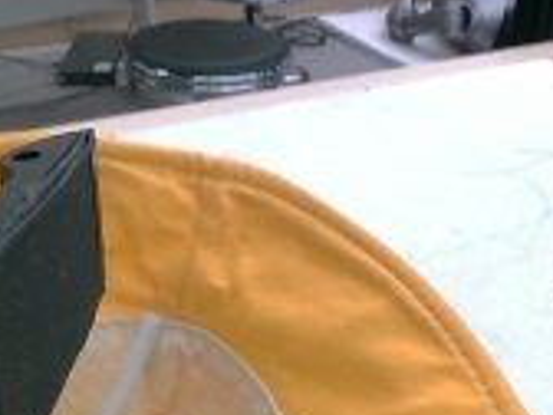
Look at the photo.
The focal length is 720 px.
Depth to pixel (146, 186), please.
A) 0.18m
B) 0.38m
A
Camera distance of pixel (209, 261)?
A) 0.05m
B) 0.10m
C) 0.18m
C
In the actual world, pixel (442, 387) is how far from pixel (146, 186)?
A) 0.16m
B) 0.08m
C) 0.05m
B
Estimate the distance between the camera and pixel (442, 387).
A) 0.10m
B) 0.14m
C) 0.20m
B
I'm trying to figure out if pixel (340, 334) or pixel (37, 251) is closer to the camera. Which?
A) pixel (340, 334)
B) pixel (37, 251)
B
